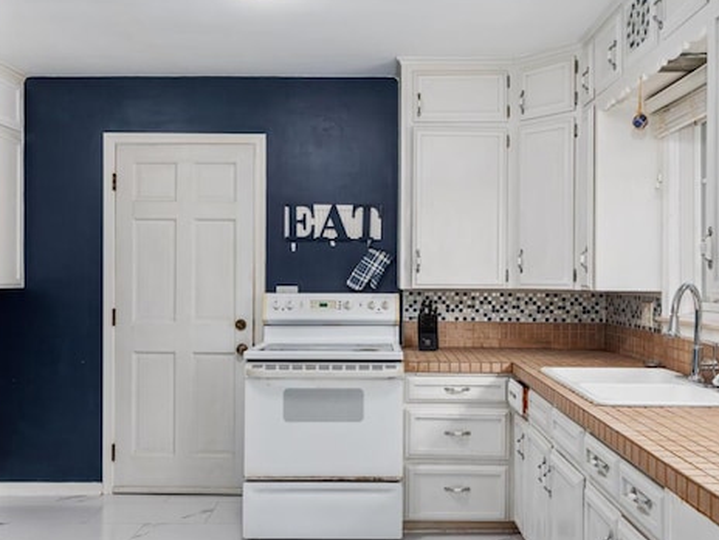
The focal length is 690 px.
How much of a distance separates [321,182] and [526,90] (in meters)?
1.19

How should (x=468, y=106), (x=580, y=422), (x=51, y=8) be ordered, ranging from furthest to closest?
(x=468, y=106), (x=51, y=8), (x=580, y=422)

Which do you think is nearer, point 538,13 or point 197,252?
point 538,13

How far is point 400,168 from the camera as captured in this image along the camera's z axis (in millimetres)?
3577

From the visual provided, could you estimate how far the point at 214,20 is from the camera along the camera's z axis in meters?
3.04

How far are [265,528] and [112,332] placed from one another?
1484 mm

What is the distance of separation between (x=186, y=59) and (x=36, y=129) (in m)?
1.01

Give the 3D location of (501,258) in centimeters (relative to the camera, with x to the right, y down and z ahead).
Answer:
(72, -6, 349)

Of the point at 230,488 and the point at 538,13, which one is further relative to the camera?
the point at 230,488

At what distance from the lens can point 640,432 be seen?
1688mm

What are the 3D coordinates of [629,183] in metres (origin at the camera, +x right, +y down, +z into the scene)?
(1.21, -0.38, 3.05)

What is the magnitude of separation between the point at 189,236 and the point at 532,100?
1.98m

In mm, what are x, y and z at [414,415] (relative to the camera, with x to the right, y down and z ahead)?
(258, 680, 3199)

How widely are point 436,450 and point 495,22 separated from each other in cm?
195

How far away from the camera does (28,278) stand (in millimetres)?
3874

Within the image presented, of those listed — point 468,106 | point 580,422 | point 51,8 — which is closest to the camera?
point 580,422

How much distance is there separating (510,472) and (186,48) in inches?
101

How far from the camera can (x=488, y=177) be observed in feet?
11.5

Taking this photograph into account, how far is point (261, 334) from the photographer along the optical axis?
12.6ft

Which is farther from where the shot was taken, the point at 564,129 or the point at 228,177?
the point at 228,177

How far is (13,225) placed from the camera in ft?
12.4

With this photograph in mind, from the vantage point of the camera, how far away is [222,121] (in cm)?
387

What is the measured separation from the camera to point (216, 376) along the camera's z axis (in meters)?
3.85
